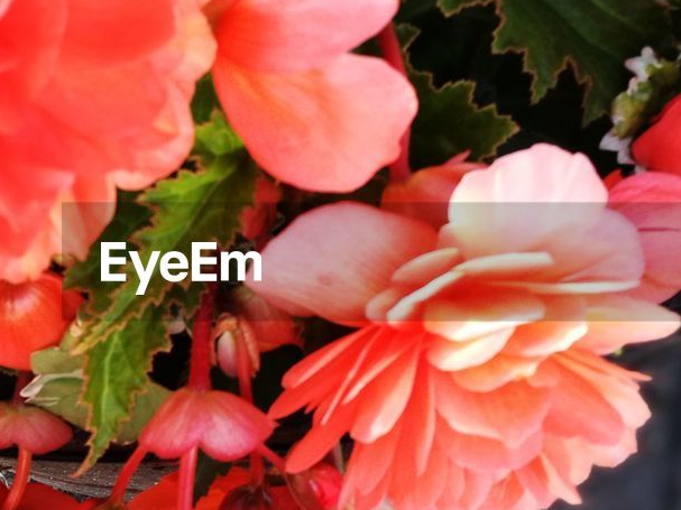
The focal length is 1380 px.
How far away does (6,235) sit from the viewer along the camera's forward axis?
0.31m

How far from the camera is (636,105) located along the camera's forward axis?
0.48 m

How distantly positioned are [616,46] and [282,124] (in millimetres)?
175

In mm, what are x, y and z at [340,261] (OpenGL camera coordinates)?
(0, -2, -388)

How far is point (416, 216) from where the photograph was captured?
15.9 inches

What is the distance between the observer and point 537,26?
0.48 metres

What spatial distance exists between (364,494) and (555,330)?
0.08 m

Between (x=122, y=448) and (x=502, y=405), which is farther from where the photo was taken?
(x=122, y=448)

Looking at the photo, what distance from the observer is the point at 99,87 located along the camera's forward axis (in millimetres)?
311

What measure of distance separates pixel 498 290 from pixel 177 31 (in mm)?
124

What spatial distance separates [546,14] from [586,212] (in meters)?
0.13

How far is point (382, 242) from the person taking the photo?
0.39 m

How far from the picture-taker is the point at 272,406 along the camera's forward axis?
466mm

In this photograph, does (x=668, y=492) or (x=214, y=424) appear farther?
(x=668, y=492)

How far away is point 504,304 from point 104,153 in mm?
125

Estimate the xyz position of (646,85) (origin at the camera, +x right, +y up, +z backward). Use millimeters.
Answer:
(104, 58, -477)

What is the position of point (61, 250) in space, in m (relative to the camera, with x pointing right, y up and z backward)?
(-0.07, 0.00, -0.35)

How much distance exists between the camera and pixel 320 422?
0.41 meters

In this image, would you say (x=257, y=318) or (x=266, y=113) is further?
(x=257, y=318)

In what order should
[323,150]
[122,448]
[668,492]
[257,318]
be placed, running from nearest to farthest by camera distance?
[323,150]
[257,318]
[122,448]
[668,492]

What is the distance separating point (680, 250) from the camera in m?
0.42

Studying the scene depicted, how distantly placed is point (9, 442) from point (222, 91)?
0.19 metres

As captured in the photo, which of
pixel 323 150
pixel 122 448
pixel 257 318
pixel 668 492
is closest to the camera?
pixel 323 150
